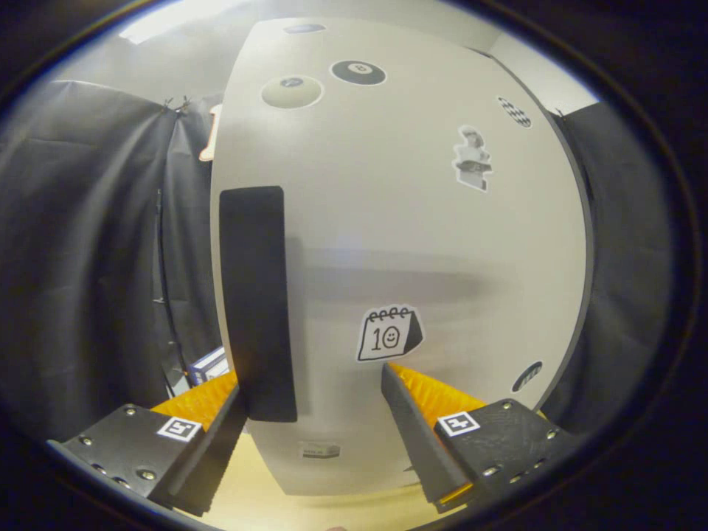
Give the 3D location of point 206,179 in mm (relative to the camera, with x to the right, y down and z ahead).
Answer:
(-469, -333, 636)

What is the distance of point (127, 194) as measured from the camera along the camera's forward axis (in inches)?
19.38

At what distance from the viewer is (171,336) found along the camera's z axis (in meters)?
0.64

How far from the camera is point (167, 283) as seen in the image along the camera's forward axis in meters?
0.64

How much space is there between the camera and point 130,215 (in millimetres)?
511

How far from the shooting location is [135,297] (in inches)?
21.12

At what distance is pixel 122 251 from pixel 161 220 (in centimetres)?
19.4

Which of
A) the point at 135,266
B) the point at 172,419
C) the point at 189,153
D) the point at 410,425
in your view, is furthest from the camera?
the point at 189,153

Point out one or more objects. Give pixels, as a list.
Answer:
- white cabinet door [403,243]
- tall black handle [256,302]
- calendar sticker [390,334]

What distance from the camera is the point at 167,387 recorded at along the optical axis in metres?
0.60

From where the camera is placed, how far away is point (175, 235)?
0.64m

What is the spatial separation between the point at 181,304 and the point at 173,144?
0.70 m

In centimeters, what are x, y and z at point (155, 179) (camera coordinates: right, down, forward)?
(-68.2, -36.7, 58.6)

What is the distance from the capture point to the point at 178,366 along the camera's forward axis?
25.36 inches

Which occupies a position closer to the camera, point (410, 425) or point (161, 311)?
point (410, 425)

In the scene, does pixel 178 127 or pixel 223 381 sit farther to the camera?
pixel 178 127

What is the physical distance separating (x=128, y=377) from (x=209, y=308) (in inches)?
17.84

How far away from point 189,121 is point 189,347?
3.274 feet
